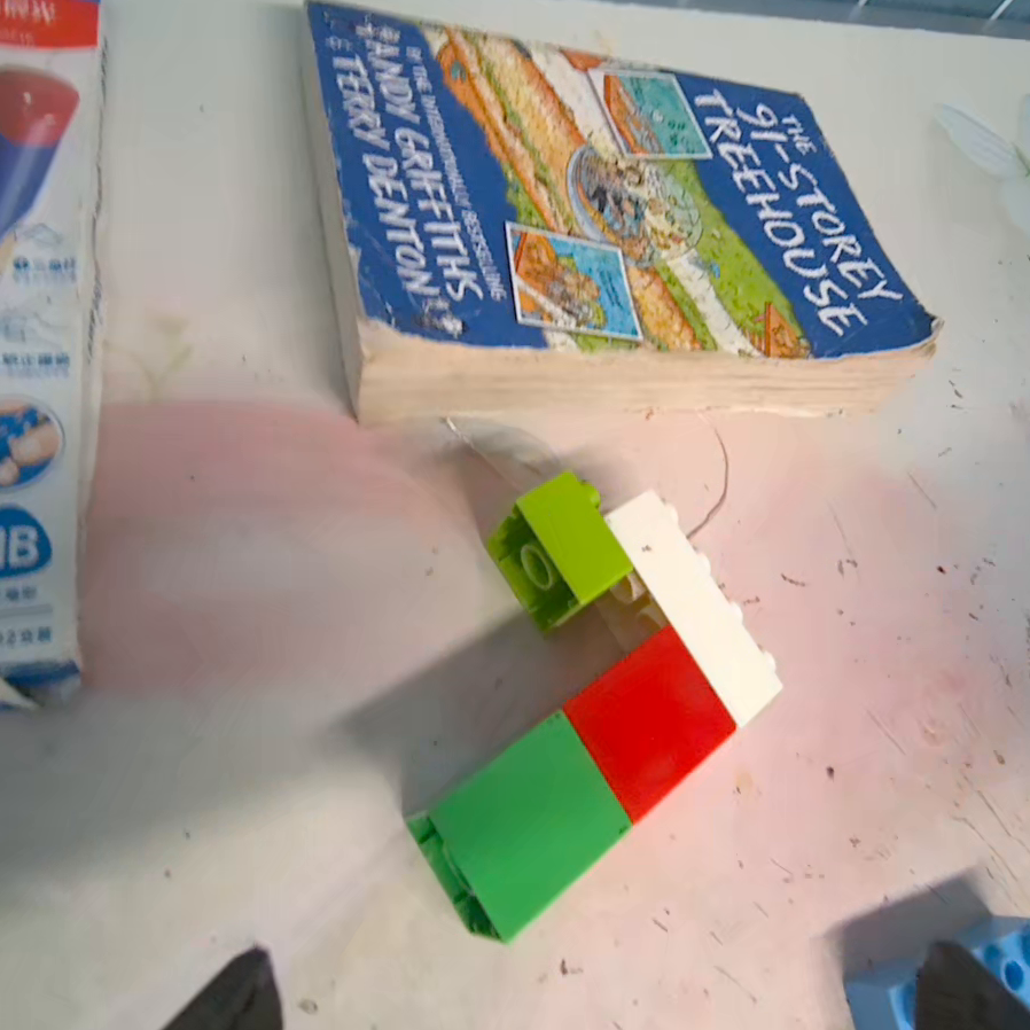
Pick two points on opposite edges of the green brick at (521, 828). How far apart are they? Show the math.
True size ≈ 3.1 cm
Opposite edges: (480, 771), (565, 888)
Size in the image = √((565 - 480)² + (888 - 771)²) = 145 px
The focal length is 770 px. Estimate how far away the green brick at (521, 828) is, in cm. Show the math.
Depth = focal length × true size / size in the image = 770 × 3.1 / 145 = 16.5 cm
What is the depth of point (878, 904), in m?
0.237
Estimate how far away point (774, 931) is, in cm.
22.1
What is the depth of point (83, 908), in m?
0.166
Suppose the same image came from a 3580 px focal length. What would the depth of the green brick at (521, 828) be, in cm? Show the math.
Depth = focal length × true size / size in the image = 3580 × 3.1 / 145 = 76.5 cm
